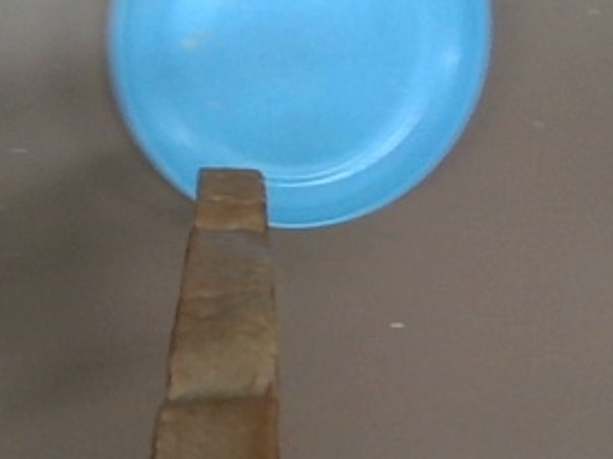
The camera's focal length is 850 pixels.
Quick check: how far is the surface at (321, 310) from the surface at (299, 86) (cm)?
The vector from the surface at (321, 310) to the surface at (299, 86) has a length of 14.0 centimetres.
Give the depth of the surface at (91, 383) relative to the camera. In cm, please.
The camera sees the surface at (91, 383) at a depth of 49.7 centimetres.
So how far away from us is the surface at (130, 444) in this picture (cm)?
The camera is separated from the surface at (130, 444) by 51.7 centimetres.
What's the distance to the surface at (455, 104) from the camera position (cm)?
Along the camera's viewing axis, the surface at (455, 104) is 47.6 centimetres out.
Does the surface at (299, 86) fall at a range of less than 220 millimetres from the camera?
No
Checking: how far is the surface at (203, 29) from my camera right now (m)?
Looking through the camera, the surface at (203, 29) is about 0.438 metres away.
